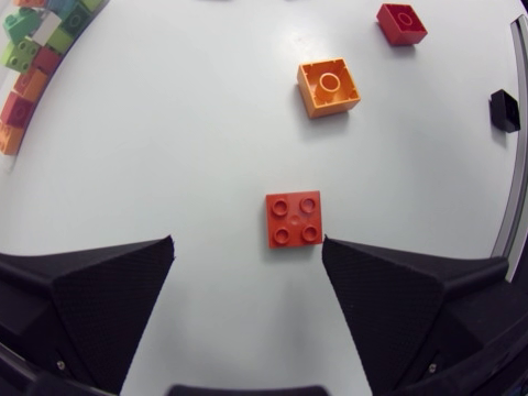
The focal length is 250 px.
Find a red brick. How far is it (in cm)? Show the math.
Position in the image: (293, 220)
Endpoints: (266, 221), (321, 218)
Size in pixels = √((321 − 266)² + (221 − 218)²) = 55 px
Physical size ≈ 3.2 cm
Depth = focal length × physical size / size in pixels = 250 × 3.2 / 55 = 14.5 cm
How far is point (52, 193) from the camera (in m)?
0.177
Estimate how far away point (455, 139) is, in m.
0.150
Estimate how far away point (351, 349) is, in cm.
14.6
